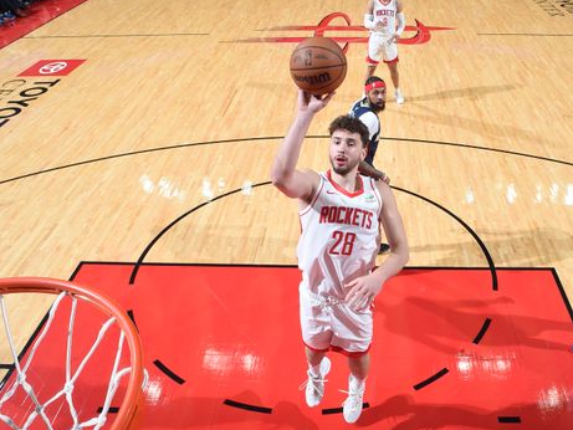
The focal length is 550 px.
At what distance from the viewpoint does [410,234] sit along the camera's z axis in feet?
18.3

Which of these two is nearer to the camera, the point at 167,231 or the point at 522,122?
the point at 167,231

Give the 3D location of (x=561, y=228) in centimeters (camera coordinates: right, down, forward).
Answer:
(286, 14, 550)

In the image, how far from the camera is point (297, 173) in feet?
9.05

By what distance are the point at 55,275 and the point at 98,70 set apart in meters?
6.10

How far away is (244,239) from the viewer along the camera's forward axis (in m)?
5.70

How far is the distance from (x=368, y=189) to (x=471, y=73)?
7.40m

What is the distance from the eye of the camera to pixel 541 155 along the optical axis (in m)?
6.80

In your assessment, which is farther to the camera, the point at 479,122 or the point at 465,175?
the point at 479,122

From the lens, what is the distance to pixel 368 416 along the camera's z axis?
3.84 m

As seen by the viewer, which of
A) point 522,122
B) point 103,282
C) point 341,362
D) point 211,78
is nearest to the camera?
point 341,362

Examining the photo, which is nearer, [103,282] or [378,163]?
[103,282]

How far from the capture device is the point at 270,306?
4.86 metres

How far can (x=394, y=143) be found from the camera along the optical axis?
7298 millimetres

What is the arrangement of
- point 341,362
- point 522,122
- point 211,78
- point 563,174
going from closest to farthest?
point 341,362, point 563,174, point 522,122, point 211,78

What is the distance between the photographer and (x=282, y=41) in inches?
445

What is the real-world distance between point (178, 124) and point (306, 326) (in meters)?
5.51

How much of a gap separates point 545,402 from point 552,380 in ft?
0.71

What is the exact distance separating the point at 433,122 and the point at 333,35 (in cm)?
462

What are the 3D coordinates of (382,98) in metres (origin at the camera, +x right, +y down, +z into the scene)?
(0.90, -1.08, 5.05)

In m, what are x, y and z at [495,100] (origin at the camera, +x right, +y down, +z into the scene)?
(3.28, -1.81, 8.38)

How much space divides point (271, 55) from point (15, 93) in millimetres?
4467

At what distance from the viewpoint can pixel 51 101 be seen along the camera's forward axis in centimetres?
934
